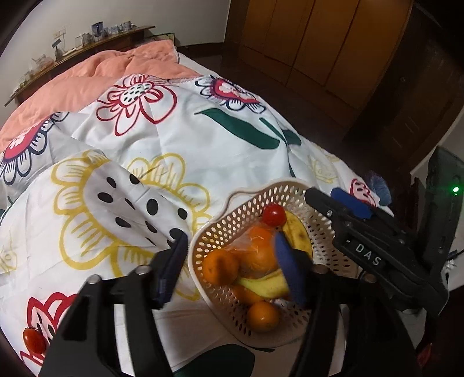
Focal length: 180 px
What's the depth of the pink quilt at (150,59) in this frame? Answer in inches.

21.9 inches, roughly.

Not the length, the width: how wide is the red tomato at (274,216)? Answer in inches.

About 1.1 inches across.

